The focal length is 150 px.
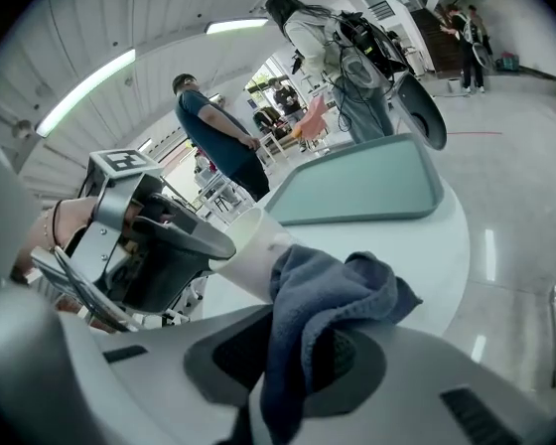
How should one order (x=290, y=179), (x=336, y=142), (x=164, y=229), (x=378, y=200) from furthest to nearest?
(x=336, y=142), (x=290, y=179), (x=378, y=200), (x=164, y=229)

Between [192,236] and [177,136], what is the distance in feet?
15.739

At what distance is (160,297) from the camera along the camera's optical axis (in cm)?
11.9

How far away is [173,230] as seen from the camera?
0.119 meters

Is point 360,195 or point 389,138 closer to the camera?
point 360,195

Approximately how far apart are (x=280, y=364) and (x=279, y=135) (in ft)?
15.106

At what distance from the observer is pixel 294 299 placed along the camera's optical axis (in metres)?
0.087

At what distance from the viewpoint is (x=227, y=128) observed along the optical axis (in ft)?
2.912

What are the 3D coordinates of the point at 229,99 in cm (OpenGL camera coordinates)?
(-139.8, 350.8, -359.1)

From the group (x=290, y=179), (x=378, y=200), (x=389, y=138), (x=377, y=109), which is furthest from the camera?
(x=377, y=109)

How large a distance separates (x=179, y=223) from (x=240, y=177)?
40.62 inches

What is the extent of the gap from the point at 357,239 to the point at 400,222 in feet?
0.179

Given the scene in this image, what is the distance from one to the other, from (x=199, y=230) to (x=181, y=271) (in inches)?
1.85

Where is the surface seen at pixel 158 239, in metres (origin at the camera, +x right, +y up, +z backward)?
(-0.111, -0.015, -0.120)

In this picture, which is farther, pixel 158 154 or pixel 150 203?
pixel 158 154

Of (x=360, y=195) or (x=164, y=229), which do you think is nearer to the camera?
(x=164, y=229)

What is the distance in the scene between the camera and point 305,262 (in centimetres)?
11.2

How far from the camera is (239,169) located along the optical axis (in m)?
1.036

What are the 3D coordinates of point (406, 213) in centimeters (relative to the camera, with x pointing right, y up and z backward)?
(13.7, 1.2, -13.1)

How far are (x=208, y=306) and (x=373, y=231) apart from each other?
31.3cm

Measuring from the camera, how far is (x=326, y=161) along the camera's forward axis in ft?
1.251

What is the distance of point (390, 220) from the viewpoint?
152mm

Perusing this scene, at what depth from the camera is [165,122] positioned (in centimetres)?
269.1
